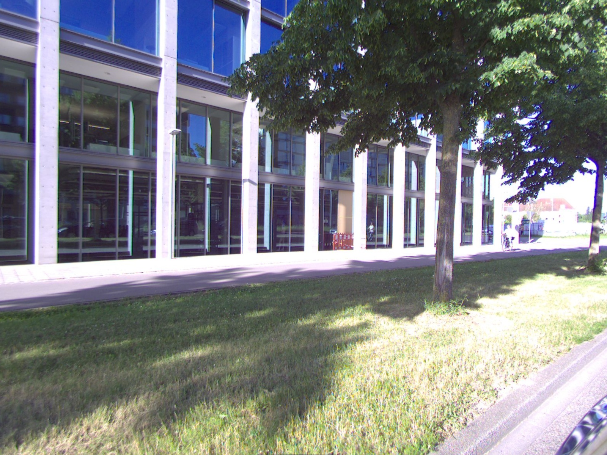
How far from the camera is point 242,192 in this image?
16521 millimetres

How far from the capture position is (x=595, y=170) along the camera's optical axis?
15437 mm

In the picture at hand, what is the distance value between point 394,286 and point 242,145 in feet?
33.3

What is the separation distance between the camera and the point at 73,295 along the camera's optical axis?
24.2 feet

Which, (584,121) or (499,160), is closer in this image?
(584,121)

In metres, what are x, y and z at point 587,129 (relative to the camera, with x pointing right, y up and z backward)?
(8.67, 2.87, -11.56)

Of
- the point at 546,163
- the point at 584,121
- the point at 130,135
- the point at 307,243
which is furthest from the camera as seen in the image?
the point at 307,243

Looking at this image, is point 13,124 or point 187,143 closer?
point 13,124

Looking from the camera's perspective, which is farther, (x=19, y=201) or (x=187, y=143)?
(x=187, y=143)

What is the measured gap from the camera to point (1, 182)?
12295 millimetres

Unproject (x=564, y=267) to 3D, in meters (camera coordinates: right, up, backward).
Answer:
(9.70, -1.44, -14.10)

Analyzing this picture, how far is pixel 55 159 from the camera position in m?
11.6

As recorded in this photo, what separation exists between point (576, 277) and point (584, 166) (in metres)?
7.49

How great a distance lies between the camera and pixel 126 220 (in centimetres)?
1492

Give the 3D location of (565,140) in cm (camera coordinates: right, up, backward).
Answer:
(839, 269, -1214)

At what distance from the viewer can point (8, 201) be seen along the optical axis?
1249 cm

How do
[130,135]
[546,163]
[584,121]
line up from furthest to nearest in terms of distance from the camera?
[130,135] > [546,163] > [584,121]

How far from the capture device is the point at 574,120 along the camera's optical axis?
11.5m

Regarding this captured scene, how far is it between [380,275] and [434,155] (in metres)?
17.9

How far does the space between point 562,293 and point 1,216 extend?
16119mm

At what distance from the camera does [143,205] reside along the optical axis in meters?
16.8

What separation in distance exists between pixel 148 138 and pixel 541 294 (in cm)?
1442

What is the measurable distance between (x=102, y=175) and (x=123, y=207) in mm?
11432
